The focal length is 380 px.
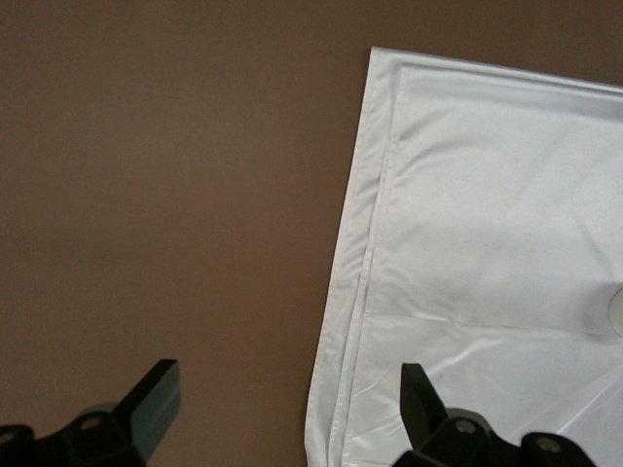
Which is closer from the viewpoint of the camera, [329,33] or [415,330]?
[329,33]

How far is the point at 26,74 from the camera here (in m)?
0.517

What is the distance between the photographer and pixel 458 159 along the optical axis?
53.2cm

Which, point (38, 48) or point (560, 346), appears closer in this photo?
point (38, 48)

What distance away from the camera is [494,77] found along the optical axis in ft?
1.688

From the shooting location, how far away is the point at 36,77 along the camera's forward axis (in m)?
0.517

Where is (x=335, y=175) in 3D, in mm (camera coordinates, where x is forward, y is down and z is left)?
(537, -88, -29)

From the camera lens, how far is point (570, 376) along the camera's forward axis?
1.894ft

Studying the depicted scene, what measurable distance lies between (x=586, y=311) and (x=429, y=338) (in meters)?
0.239

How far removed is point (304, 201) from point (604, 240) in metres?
0.444

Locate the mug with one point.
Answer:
(616, 310)

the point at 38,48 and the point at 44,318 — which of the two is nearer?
the point at 38,48

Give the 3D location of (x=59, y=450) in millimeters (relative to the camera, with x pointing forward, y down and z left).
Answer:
(99, 56, 67)

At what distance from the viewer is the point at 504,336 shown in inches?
22.37

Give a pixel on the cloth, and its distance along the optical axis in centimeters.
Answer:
(487, 224), 54.5 centimeters

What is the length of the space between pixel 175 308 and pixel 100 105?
1.012ft

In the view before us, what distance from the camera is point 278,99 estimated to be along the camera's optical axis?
0.523m

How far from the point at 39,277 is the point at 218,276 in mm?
268

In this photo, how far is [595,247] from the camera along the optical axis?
0.549 m
